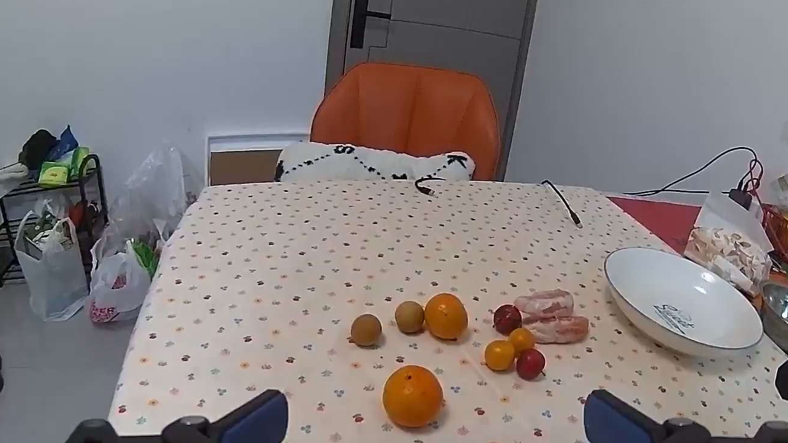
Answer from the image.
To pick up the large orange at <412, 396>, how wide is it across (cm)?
4.1 centimeters
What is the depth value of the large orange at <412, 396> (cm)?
29.4 centimeters
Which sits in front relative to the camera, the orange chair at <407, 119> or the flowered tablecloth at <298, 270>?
The flowered tablecloth
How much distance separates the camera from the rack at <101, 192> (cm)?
151.7 centimeters
